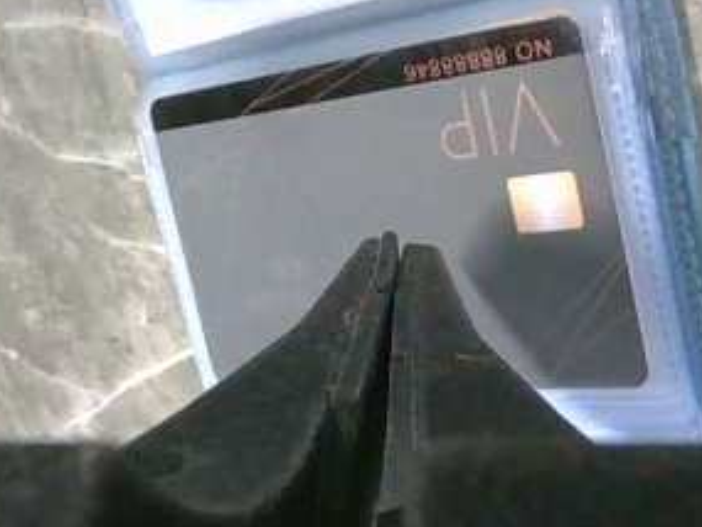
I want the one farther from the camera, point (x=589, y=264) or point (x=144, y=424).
point (x=144, y=424)

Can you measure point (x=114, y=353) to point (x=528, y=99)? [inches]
5.0 inches

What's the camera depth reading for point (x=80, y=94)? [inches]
8.8 inches

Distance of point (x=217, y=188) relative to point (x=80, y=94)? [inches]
2.1 inches

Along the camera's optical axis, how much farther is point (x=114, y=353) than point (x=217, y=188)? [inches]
2.1 inches

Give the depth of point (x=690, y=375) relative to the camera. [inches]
5.9 inches

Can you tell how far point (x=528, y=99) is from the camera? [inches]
5.8 inches

